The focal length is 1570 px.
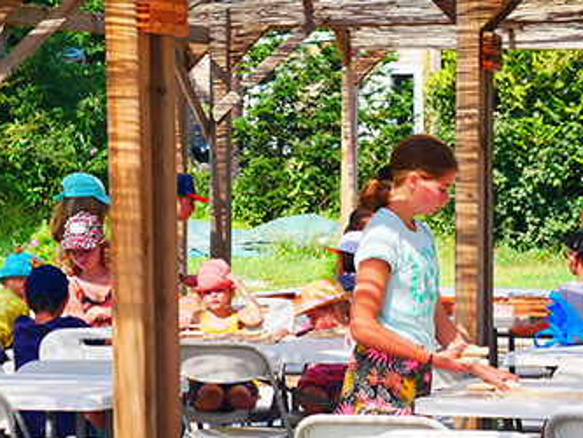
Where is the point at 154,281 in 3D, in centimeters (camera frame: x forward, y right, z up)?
(448, -39, -18)

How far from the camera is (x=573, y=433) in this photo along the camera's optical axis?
4114mm

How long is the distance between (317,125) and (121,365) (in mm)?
17176

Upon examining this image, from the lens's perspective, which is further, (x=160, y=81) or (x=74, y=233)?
(x=74, y=233)

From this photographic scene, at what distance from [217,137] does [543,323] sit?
169 inches

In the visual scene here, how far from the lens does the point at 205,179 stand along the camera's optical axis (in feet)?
73.7

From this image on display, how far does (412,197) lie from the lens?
413 centimetres

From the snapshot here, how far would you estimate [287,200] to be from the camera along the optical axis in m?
21.7

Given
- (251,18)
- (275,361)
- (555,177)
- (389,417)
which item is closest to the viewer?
(389,417)

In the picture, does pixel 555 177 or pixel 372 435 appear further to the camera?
pixel 555 177

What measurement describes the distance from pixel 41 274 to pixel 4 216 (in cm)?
1873

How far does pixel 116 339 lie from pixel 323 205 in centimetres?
1723

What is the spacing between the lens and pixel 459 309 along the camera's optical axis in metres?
6.71

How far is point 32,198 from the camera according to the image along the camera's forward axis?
24.6 m

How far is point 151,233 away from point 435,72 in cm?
1636

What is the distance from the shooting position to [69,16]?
10.0m

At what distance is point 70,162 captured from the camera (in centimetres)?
2485

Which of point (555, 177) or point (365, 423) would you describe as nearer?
point (365, 423)

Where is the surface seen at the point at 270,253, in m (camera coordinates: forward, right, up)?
(20.13, -0.27, -0.44)

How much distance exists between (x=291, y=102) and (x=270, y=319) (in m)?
14.7

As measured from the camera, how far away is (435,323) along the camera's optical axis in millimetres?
4467

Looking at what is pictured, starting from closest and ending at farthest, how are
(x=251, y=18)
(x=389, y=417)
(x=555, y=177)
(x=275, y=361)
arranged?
(x=389, y=417), (x=275, y=361), (x=251, y=18), (x=555, y=177)

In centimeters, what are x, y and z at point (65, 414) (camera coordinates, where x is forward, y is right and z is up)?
(555, -79, -69)
